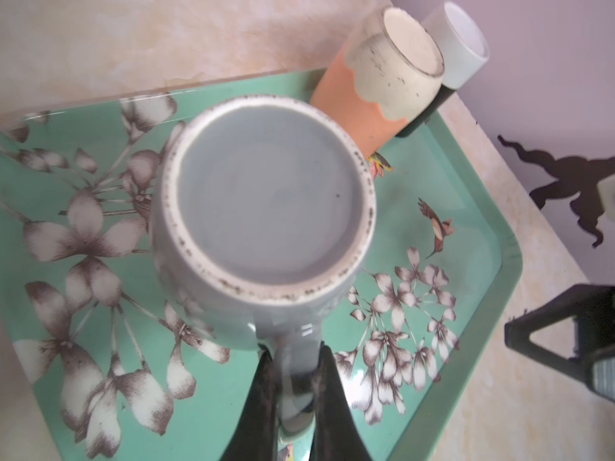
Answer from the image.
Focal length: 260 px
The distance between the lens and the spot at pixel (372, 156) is 29.6 cm.
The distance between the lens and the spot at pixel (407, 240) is 28.4 cm.
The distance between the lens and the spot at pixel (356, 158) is 7.4 cm.
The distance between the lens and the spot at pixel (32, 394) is 11.7 cm.
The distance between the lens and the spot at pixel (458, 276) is 31.0 cm.
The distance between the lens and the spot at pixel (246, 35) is 25.8 cm.
